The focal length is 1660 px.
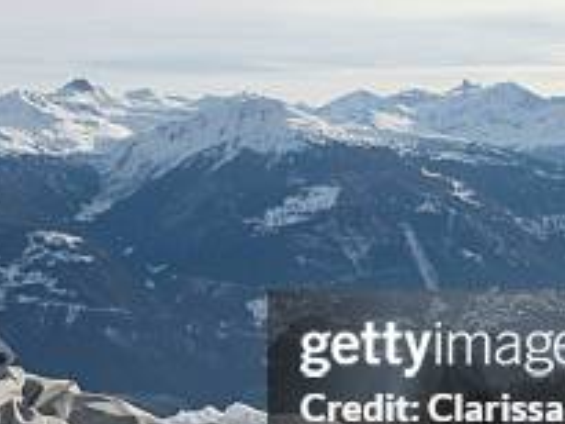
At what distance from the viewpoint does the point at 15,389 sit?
3593mm

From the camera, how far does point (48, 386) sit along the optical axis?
3.78 m

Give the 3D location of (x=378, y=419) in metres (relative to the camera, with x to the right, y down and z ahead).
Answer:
(0.77, 1.68, 13.55)

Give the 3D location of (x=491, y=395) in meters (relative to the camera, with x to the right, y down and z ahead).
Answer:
(2.37, 2.09, 19.27)

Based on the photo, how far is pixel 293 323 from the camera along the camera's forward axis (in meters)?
13.0

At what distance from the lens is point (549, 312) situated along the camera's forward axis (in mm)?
44316

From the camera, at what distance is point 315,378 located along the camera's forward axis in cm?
1371

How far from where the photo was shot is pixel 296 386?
1252 centimetres

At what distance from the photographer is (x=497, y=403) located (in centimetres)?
1498

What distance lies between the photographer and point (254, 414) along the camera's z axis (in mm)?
10403

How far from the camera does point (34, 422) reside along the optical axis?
11.0 feet
